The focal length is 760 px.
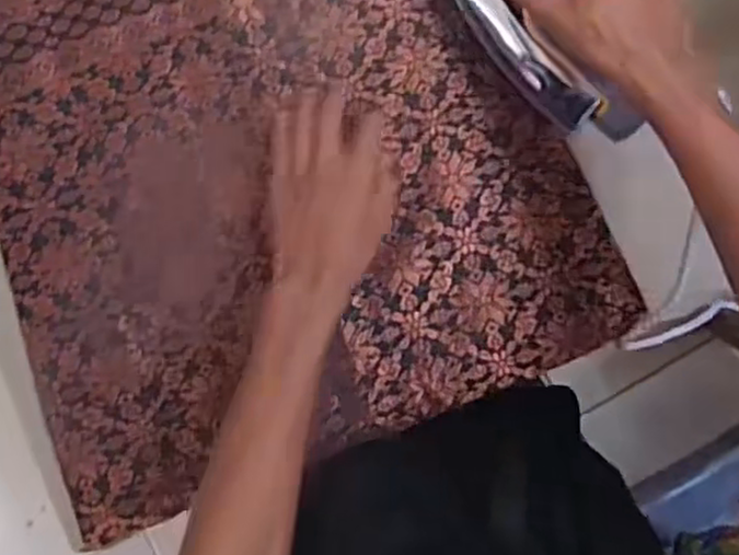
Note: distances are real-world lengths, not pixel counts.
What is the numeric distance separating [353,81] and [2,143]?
0.313 meters

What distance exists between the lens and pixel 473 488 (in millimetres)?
553

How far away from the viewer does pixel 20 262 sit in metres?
0.628

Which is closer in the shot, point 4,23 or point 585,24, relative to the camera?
point 585,24

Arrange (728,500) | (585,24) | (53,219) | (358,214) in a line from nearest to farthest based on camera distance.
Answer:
(585,24)
(358,214)
(53,219)
(728,500)

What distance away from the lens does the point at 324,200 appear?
0.563 metres

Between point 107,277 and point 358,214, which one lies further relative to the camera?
point 107,277

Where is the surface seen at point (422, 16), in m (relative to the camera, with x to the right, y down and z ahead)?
(0.045, -0.225, 0.644)

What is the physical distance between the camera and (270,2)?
2.085ft

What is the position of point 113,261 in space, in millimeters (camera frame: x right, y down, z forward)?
(-220, -14, 631)

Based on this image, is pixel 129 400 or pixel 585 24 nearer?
pixel 585 24

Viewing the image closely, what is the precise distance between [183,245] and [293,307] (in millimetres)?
149

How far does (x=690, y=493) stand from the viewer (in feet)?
3.426

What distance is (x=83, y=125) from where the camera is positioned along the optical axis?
2.077 ft

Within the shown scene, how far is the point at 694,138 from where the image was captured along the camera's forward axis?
473 millimetres

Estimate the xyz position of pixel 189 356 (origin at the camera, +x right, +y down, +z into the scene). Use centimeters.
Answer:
(-15.0, 6.5, 62.7)

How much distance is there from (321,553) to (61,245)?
1.075 ft

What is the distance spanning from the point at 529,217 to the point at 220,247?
0.258 meters

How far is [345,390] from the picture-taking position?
2.044 feet

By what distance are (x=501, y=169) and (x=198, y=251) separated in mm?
263

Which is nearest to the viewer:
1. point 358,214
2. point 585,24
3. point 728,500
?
point 585,24

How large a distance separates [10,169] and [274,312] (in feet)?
0.955

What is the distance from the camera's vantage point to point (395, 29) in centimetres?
64.2
